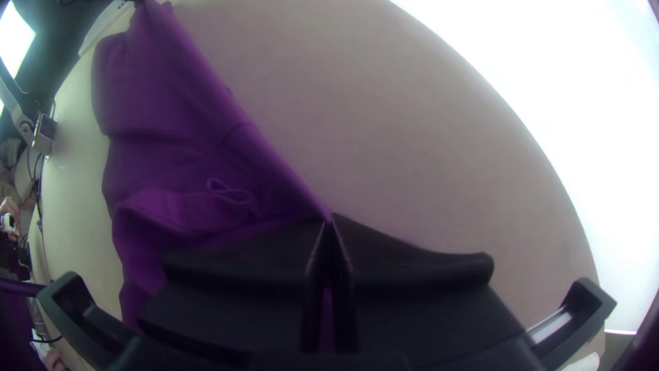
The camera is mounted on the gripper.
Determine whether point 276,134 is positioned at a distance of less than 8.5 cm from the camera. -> No.
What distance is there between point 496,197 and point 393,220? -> Around 8.6 cm.
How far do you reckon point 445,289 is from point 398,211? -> Around 11.9 cm.
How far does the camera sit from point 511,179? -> Around 15.0 cm.
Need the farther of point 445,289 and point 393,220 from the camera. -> Point 393,220.
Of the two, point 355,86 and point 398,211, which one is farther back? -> Point 355,86.
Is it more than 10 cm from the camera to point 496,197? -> Yes.
